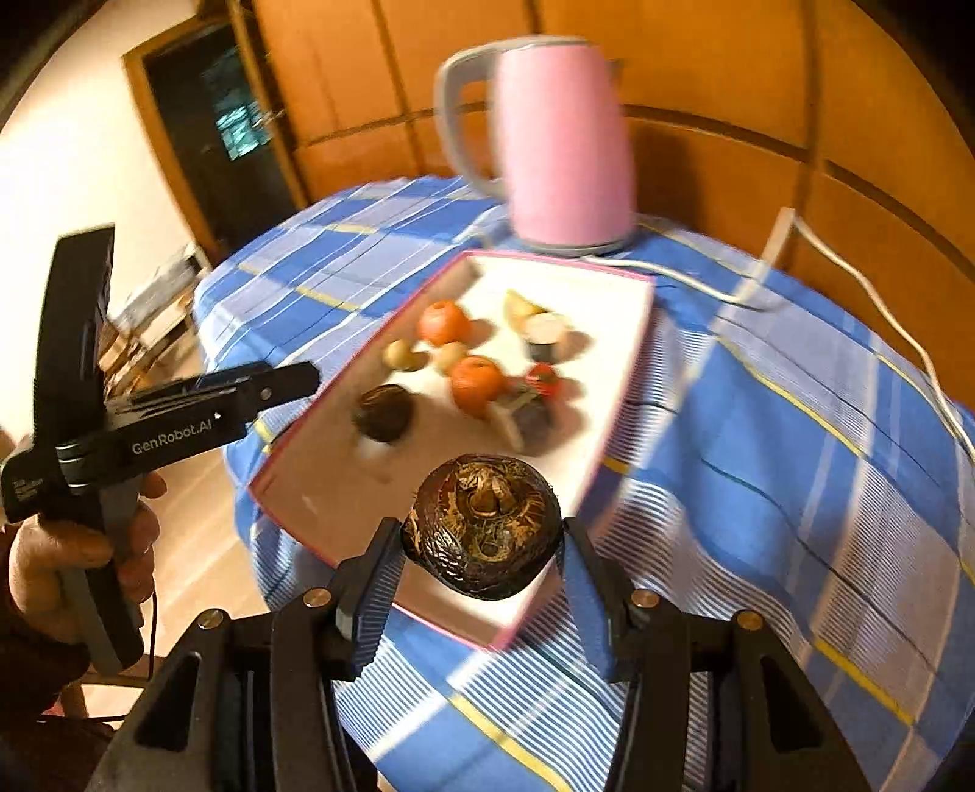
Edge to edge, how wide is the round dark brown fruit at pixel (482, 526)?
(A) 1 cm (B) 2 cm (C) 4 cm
C
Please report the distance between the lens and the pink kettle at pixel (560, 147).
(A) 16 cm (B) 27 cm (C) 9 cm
B
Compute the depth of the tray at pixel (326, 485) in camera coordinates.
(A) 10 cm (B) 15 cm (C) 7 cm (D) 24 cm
D
